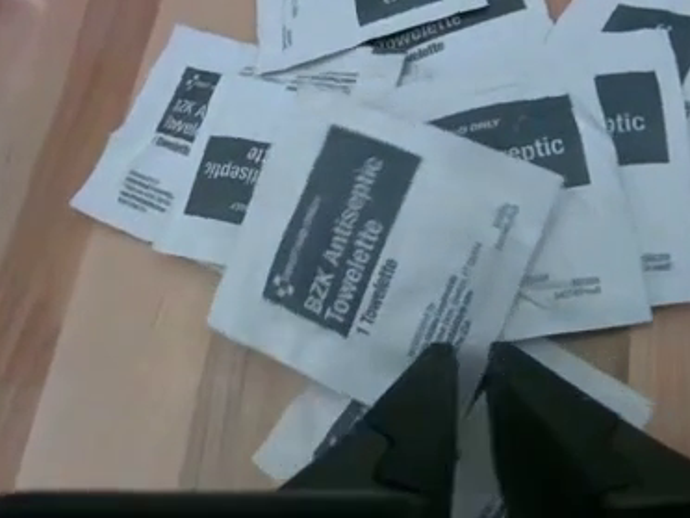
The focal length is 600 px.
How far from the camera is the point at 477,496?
0.341 ft

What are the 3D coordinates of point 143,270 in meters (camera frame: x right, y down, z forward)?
(-0.048, 0.003, 0.152)

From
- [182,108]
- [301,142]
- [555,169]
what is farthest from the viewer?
[182,108]

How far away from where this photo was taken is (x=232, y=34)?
16.6 centimetres

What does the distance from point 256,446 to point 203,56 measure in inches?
4.04

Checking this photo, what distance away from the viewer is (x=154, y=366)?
0.463 ft

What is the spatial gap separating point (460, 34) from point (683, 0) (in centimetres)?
4.7

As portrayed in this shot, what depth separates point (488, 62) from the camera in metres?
0.130

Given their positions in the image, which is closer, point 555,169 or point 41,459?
point 555,169

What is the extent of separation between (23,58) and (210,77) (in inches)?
2.94

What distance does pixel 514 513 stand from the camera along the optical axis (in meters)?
0.085

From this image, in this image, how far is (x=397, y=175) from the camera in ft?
0.407

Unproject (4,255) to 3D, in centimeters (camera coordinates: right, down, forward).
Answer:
(-9.1, -0.1, 17.3)

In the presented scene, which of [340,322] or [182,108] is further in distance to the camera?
[182,108]

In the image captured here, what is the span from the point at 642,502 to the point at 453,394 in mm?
35

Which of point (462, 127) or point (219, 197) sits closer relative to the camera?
point (462, 127)

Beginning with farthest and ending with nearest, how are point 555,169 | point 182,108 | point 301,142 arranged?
1. point 182,108
2. point 301,142
3. point 555,169

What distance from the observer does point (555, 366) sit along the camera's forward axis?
0.344 ft

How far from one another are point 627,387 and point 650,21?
0.249ft

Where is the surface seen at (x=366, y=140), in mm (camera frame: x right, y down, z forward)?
(5, -25, 129)

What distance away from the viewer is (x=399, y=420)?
0.240 feet

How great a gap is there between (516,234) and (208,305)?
7.1cm

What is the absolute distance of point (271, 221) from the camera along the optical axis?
13.5 cm
